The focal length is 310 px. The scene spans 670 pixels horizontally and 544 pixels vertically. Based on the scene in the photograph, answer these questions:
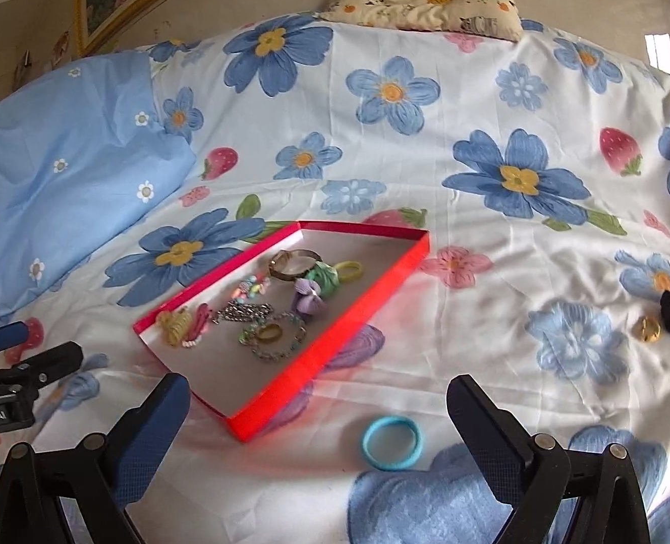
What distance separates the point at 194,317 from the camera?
325mm

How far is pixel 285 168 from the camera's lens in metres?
0.629

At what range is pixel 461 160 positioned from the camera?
54.1 cm

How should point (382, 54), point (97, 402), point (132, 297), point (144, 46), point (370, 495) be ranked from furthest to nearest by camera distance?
point (144, 46) → point (382, 54) → point (132, 297) → point (97, 402) → point (370, 495)

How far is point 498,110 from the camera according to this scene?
0.497 meters

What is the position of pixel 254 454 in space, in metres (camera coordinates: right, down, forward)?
(-0.048, 0.112, 0.163)

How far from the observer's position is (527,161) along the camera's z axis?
49.8 cm

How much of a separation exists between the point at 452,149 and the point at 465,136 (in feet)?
0.134

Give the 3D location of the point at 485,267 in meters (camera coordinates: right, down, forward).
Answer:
(0.165, -0.006, 0.314)

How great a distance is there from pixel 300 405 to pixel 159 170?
694 millimetres

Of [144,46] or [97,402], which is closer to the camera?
[97,402]

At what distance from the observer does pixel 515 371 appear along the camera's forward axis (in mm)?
194

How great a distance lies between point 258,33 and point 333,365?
74.4 cm

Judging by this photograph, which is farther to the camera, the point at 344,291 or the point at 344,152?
the point at 344,152

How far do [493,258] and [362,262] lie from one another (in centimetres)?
15.5

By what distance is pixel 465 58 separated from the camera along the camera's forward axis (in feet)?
1.559

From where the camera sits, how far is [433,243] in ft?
1.228

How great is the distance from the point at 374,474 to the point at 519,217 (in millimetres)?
407

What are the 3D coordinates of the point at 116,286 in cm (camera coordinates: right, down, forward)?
(-34.5, 2.0, 40.6)

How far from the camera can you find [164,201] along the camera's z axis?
0.664 m

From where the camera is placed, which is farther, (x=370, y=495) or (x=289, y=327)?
(x=289, y=327)

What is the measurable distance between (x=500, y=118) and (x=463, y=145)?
10.5 centimetres

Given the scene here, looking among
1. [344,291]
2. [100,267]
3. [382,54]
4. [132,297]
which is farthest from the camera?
[382,54]
